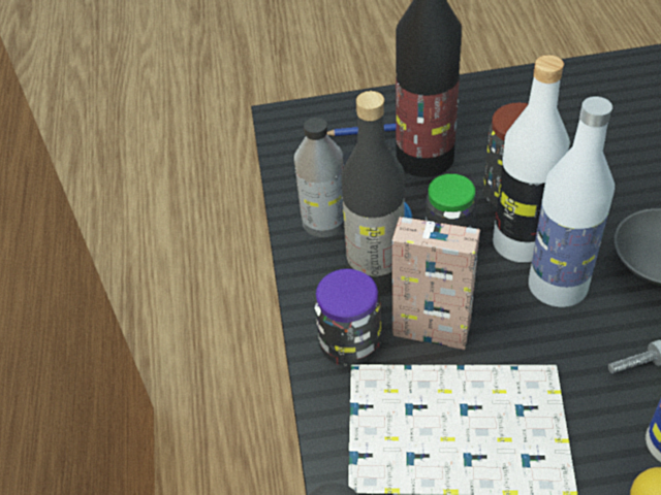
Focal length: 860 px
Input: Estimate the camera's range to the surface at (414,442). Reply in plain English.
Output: It's about 994 mm away.
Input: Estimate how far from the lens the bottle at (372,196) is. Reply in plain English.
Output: Approximately 1017 mm.
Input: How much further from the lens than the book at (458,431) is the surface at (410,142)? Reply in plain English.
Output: That's about 256 mm.
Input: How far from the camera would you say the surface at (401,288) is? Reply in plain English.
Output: Estimated at 1032 mm.
